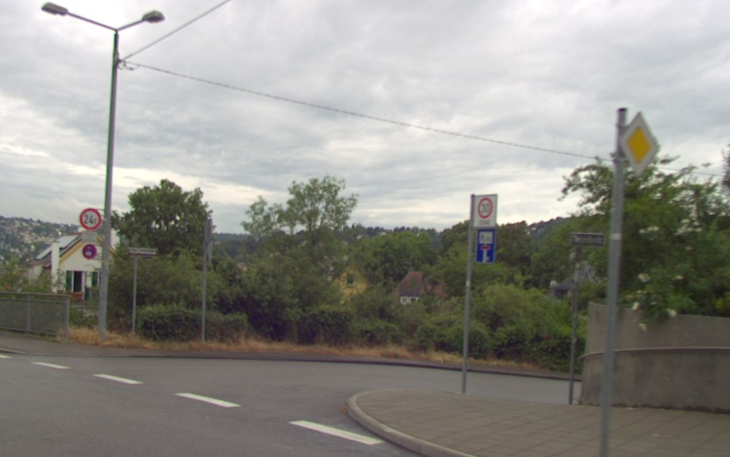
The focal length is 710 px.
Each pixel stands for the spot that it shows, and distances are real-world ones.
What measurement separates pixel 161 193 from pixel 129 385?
34.0 meters

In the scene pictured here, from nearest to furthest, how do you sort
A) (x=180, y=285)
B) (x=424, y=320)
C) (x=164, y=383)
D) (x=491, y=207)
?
(x=164, y=383) → (x=491, y=207) → (x=180, y=285) → (x=424, y=320)

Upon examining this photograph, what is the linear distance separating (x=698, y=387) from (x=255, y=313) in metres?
16.0

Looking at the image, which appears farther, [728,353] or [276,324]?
[276,324]

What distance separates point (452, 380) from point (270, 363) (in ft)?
15.9

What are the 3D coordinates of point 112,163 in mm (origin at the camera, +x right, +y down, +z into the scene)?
(-6884, -1729, 18792)

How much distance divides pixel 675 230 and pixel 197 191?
38613 millimetres

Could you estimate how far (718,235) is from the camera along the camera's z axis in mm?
10162

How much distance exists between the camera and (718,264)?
34.5 feet

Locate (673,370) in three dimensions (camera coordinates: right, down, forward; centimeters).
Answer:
(409, 186, 978)

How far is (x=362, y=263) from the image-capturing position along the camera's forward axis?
52.4 m

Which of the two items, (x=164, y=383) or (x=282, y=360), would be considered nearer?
(x=164, y=383)

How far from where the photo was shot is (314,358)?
66.5 ft

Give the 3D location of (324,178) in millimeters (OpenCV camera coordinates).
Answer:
(-2776, -3194, 47167)

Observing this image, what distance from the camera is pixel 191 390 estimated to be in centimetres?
1087

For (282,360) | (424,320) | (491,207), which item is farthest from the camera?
(424,320)

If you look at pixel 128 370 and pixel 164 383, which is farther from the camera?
pixel 128 370

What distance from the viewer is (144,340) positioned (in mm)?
19247

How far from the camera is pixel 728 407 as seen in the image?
913 centimetres

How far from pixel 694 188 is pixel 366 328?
13.1 metres

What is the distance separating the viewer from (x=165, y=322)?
19598 millimetres

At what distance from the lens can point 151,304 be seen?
21140 mm

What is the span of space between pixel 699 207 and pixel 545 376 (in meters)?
13.5
